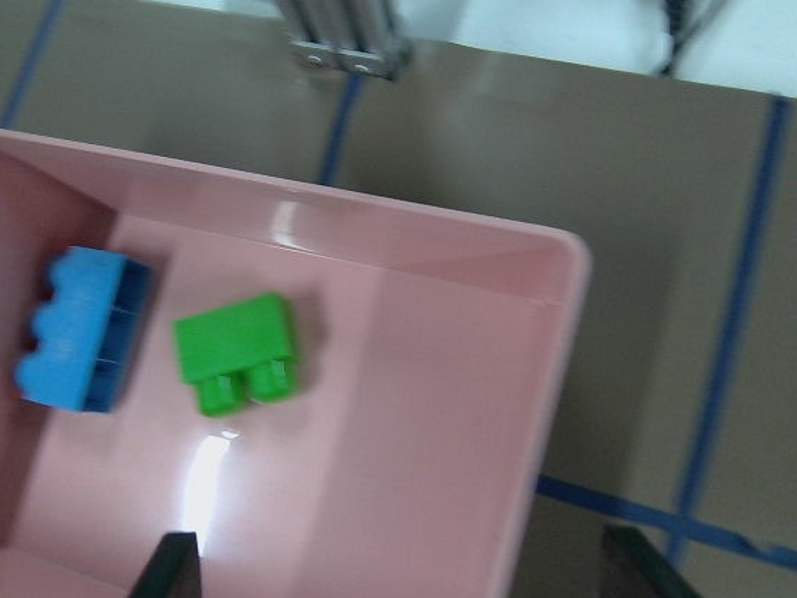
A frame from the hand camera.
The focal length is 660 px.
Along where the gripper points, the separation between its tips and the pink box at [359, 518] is 0.200 m.
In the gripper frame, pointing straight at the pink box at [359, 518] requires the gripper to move down.
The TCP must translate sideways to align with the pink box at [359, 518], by 0.006 m to the left.
